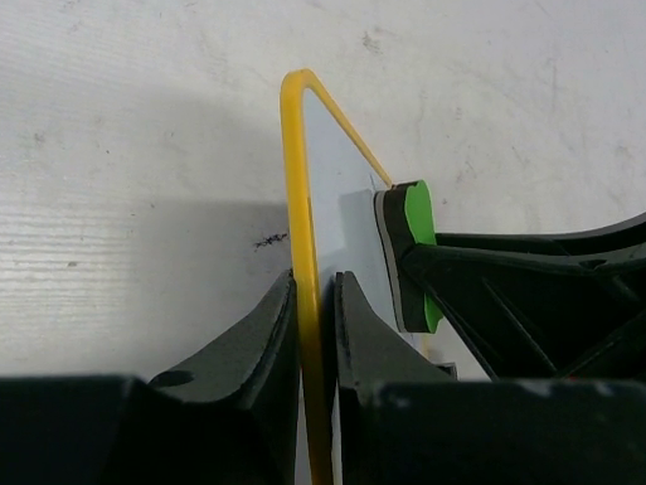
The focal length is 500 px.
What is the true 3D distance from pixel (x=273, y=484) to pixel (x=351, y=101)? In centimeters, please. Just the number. 29.7
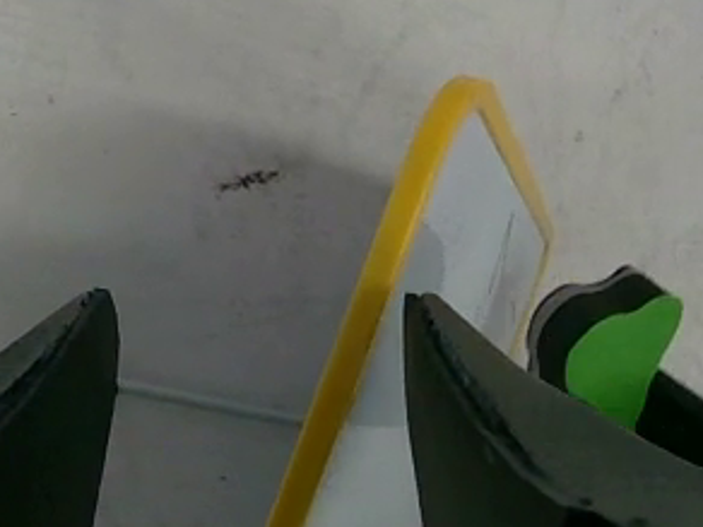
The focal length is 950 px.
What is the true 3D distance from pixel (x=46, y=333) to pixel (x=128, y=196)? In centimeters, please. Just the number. 17.2
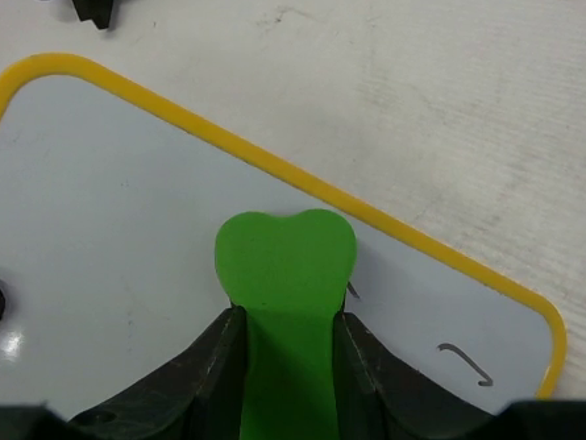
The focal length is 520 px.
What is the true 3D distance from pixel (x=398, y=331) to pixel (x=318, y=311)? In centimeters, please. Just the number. 3.6
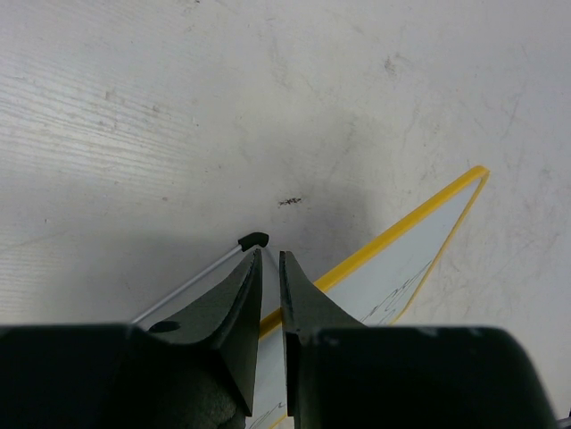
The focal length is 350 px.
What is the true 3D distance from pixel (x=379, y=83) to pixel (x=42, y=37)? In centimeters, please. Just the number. 27.5
